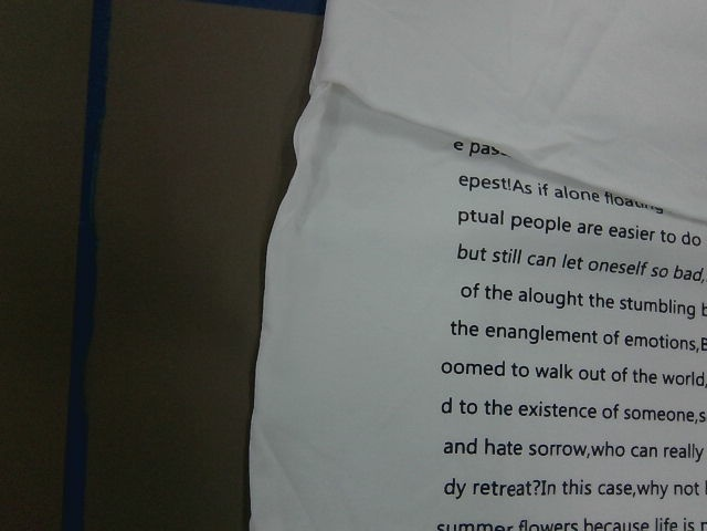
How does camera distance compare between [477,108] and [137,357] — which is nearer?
[137,357]

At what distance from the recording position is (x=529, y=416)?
0.30 metres

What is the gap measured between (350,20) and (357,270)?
15.0cm

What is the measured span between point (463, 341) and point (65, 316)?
0.21 meters

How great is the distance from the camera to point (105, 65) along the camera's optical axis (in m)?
0.28

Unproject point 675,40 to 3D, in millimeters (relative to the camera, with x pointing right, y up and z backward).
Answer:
(216, 153, -343)

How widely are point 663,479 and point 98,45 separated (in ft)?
1.36

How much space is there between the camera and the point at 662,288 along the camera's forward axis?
323 mm

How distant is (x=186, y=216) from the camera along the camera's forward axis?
28.2 cm

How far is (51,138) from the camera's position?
271 mm

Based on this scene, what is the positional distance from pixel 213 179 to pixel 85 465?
16.3cm

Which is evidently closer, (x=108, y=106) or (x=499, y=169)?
(x=108, y=106)

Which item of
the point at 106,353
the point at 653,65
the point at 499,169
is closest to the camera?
the point at 106,353

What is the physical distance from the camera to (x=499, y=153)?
316mm

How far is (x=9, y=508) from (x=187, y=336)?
0.12 m

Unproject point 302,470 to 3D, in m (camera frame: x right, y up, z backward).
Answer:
(-0.028, -0.108, -0.275)

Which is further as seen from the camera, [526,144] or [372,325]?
[526,144]

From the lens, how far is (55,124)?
272mm

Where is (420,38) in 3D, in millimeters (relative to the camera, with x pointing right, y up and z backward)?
(40, 140, -313)

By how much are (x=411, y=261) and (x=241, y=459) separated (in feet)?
0.47

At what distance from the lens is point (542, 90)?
0.32 meters

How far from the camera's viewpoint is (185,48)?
29.0cm

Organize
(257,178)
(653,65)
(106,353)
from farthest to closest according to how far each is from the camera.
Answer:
(653,65) → (257,178) → (106,353)
